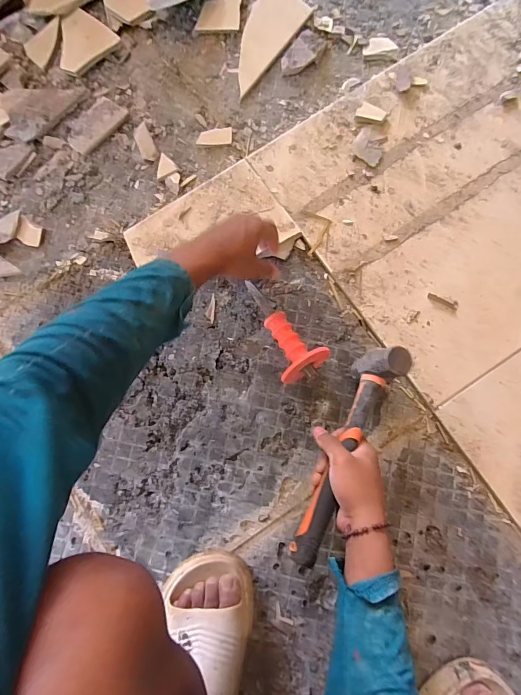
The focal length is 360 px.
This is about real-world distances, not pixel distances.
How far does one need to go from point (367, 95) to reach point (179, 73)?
1.095 ft

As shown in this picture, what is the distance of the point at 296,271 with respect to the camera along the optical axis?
1.889ft

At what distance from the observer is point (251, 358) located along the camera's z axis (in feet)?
1.82

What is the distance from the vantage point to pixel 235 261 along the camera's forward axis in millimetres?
436

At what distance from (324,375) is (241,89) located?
51.1 cm

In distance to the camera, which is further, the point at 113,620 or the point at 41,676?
the point at 113,620

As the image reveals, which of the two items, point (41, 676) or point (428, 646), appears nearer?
point (41, 676)

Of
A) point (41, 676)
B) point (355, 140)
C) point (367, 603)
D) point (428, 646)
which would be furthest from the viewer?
point (355, 140)

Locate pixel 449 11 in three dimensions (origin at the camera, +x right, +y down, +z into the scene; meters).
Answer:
(0.336, -0.596, 0.641)

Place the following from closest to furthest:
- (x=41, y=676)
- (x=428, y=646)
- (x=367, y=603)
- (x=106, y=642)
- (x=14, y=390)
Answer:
(x=41, y=676), (x=106, y=642), (x=14, y=390), (x=367, y=603), (x=428, y=646)

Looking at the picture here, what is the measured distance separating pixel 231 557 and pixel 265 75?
77.3 cm

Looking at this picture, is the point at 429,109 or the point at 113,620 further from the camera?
the point at 429,109

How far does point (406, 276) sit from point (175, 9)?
640mm

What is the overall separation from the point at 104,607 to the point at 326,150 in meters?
0.64

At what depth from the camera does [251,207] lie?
0.58 metres

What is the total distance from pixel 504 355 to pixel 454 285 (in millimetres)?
125

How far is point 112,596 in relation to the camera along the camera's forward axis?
17.8 cm

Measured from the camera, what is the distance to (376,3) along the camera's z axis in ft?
2.13

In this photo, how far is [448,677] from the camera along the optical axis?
0.47m

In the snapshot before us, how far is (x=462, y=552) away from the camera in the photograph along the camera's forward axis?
19.90 inches

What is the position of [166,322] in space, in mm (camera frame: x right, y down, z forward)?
(-94, -25, 360)

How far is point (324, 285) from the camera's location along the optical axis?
57.0 cm

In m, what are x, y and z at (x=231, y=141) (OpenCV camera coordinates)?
(-0.049, -0.352, 0.616)
